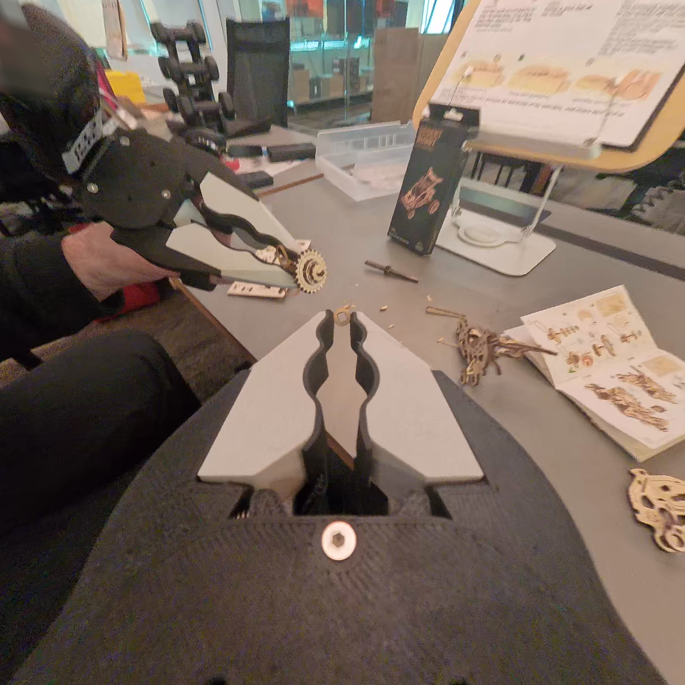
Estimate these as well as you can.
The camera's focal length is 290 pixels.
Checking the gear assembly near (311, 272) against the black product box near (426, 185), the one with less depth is the gear assembly.
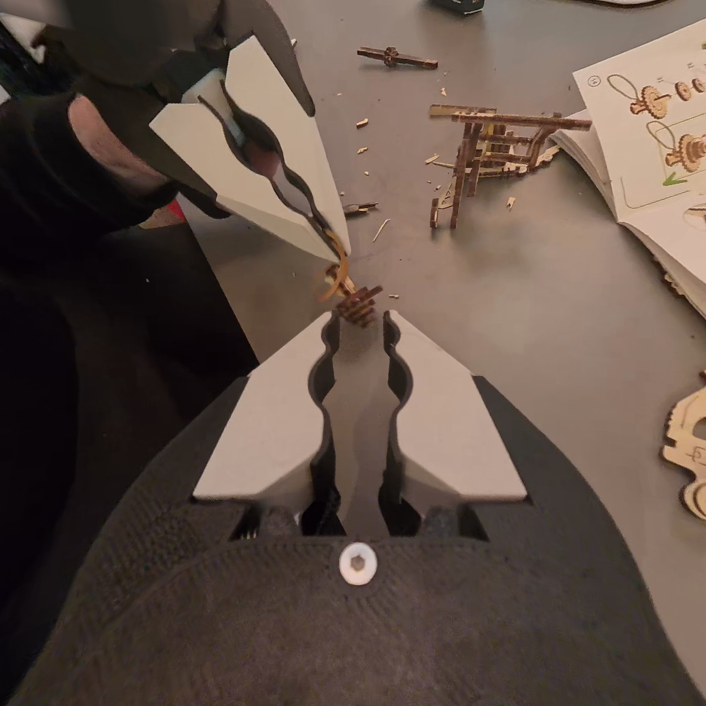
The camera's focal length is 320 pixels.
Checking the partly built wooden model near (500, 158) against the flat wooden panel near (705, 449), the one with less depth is the flat wooden panel.
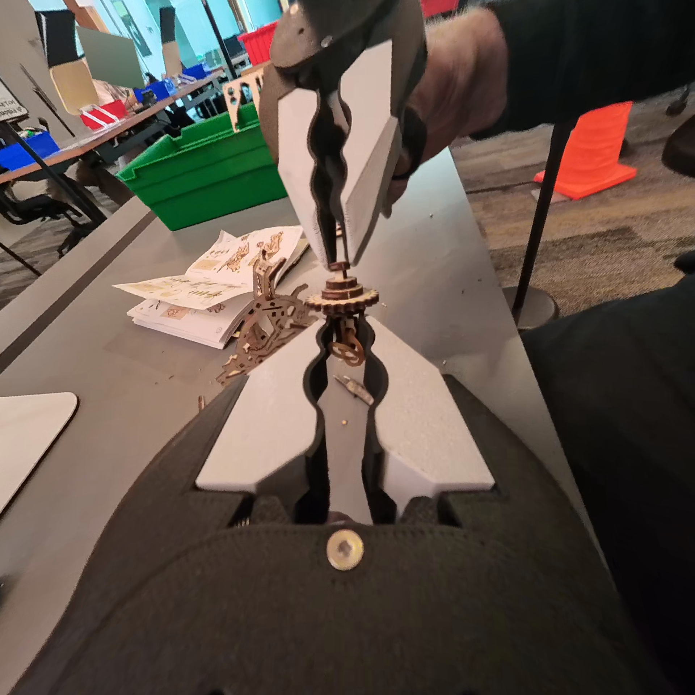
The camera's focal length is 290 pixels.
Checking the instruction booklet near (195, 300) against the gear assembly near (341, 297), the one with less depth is the gear assembly.
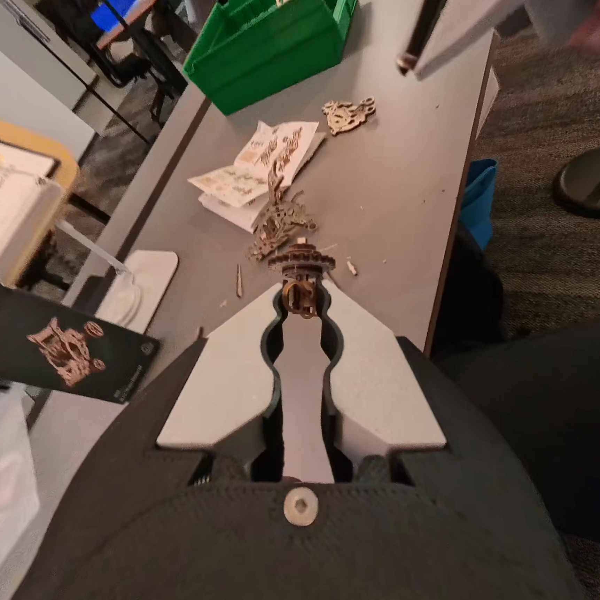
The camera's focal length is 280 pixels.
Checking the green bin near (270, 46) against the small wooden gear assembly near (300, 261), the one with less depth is the small wooden gear assembly.
